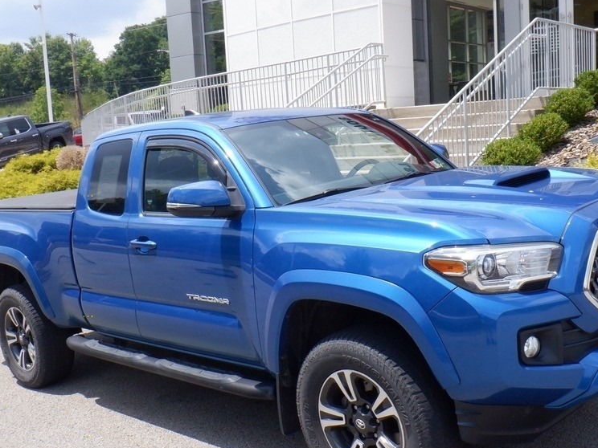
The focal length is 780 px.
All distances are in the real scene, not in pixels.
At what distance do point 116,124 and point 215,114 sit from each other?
63.9ft

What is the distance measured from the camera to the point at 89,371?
260 inches

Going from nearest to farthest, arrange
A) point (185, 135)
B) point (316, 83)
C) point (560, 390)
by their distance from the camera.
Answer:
point (560, 390), point (185, 135), point (316, 83)

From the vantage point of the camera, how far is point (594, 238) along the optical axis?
3.32 metres

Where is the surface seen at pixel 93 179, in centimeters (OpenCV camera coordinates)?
(-139, -30, 535)

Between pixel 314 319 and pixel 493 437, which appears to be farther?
pixel 314 319

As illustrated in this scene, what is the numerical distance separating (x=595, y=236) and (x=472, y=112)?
30.3 ft

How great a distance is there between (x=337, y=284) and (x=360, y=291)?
0.13m

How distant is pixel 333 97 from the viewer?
55.6 feet

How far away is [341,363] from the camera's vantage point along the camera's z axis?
3648 millimetres

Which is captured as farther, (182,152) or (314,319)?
(182,152)

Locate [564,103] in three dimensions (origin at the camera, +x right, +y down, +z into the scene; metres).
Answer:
(3.95, -1.79, 11.38)

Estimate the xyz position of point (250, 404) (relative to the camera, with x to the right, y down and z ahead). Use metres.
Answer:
(-0.34, 1.25, 5.43)

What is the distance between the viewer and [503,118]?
12.3m

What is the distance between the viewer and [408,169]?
4.86m

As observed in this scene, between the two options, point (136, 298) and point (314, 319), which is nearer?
point (314, 319)

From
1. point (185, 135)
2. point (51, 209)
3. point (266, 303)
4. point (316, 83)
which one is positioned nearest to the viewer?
point (266, 303)

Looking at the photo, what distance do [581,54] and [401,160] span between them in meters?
10.7

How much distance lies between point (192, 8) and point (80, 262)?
75.3 ft

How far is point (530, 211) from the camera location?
346cm

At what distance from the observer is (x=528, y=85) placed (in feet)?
42.1

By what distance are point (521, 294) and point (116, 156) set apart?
9.96ft

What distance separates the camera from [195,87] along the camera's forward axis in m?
21.4
